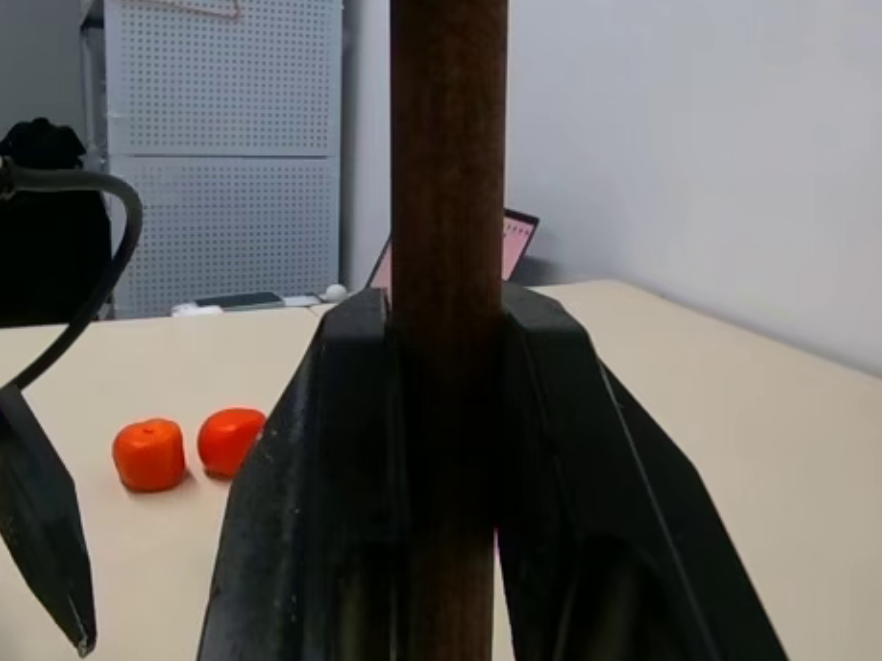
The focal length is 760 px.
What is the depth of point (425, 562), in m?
0.084
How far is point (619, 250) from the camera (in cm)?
88.9
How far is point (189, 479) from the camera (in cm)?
42.7
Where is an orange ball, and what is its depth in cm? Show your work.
Pixel: (148, 452)
Edge pixels: (114, 460), (183, 451)
Span in the image = √((183 - 114)² + (460 - 451)²) = 70 px
True span ≈ 3.7 cm
Depth = focal length × true span / span in the image = 760 × 3.7 / 70 = 40.2 cm
